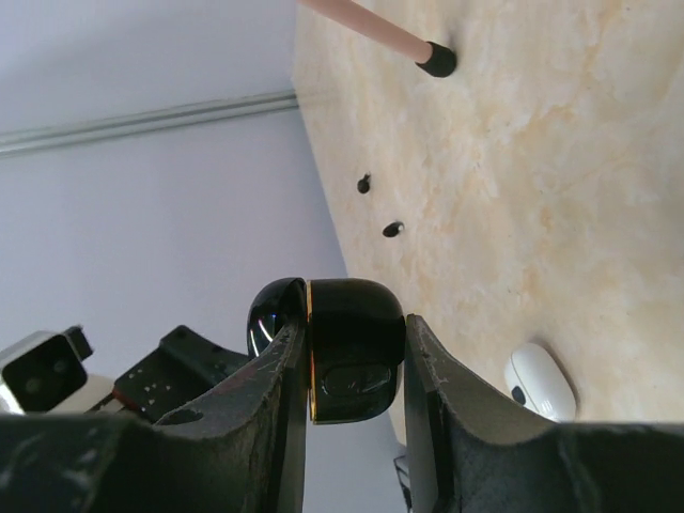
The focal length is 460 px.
distance from camera to the glossy black charging case near (x=353, y=353) ... 13 centimeters
depth gap pixel (x=20, y=149) vs pixel (x=664, y=228) ... 67 centimeters
closest to lens, pixel (x=70, y=236) or pixel (x=509, y=82) ... pixel (x=509, y=82)
viewer distance to pixel (x=497, y=248) ... 32 centimeters
measured depth of pixel (x=431, y=202) ... 41 centimeters
pixel (x=0, y=404) distance from lens ... 29 centimeters
